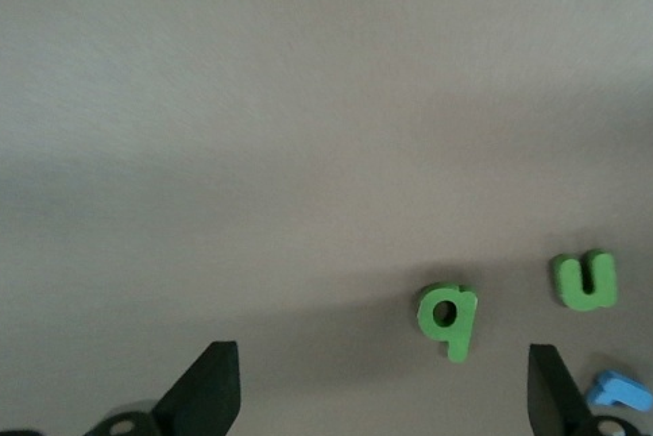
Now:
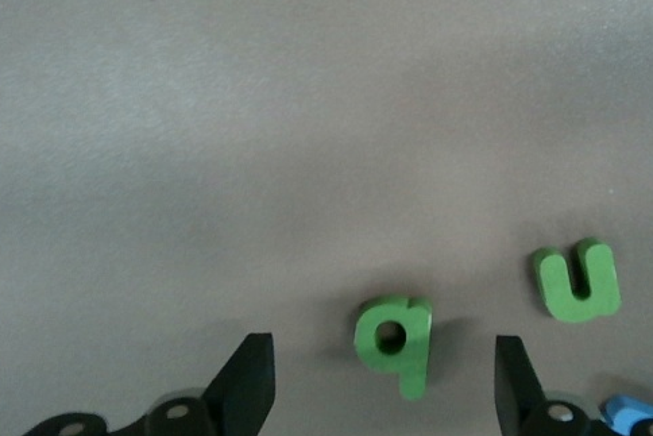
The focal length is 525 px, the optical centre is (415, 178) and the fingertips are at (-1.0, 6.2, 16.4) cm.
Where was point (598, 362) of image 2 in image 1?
[595, 343]
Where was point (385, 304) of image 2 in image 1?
[442, 288]
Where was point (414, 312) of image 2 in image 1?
[465, 295]
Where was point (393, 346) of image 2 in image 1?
[446, 320]
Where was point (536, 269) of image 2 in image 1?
[556, 269]
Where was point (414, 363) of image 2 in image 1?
[461, 334]
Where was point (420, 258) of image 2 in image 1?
[456, 254]
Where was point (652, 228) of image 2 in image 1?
[643, 245]
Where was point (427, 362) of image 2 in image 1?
[470, 334]
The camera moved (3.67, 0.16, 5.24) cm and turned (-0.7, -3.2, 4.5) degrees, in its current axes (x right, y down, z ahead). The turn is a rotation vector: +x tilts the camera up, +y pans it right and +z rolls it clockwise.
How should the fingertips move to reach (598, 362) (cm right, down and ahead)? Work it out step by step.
Match in image 1: (595, 343)
Lens distortion: small
Corrected for the turn = (595, 343) rotated by (0.7, 3.2, -4.5) degrees = (640, 323)
Shift in x = 640 − 598 = 42 px
Pixels from centre = 640 − 415 = 225 px
Depth = (focal length × move right − pixels from centre × move ahead) / shift = (525 × 3.67 − 225 × 5.24) / 42 = (1926.75 − 1179) / 42 = 747.75 / 42 = 17.8 cm
Right of the camera = (x − centre x) × depth / focal length = (598 − 415) × 17.8 / 525 = 6.2 cm
Down from the camera = (y − centre y) × depth / focal length = (362 − 178) × 17.8 / 525 = 6.2 cm
From the fingertips = (right, down, depth) − fingertips = (6.2, 6.2, 17.8) − (-1.0, 6.2, 16.4) = (7.2, 0.0, 1.4) cm
Between the fingers? no
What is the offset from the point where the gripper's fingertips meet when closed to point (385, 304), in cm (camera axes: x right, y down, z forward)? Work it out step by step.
Match in image 1: (442, 288)
Lens distortion: small
Corrected for the turn = (442, 288) rotated by (0.7, 3.2, -4.5) degrees = (480, 278)
Shift in x = 480 − 385 = 95 px
Pixels from centre = 480 − 415 = 65 px
Depth = (focal length × move right − pixels from centre × move ahead) / shift = (525 × 3.67 − 65 × 5.24) / 95 = (1926.75 − 340.6) / 95 = 1586.15 / 95 = 16.7 cm
Right of the camera = (x − centre x) × depth / focal length = (385 − 415) × 16.7 / 525 = -1.0 cm
Down from the camera = (y − centre y) × depth / focal length = (304 − 178) × 16.7 / 525 = 4.0 cm
From the fingertips = (right, down, depth) − fingertips = (-1.0, 4.0, 16.7) − (-1.0, 6.2, 16.4) = (0.0, -2.2, 0.3) cm
Between the fingers? no
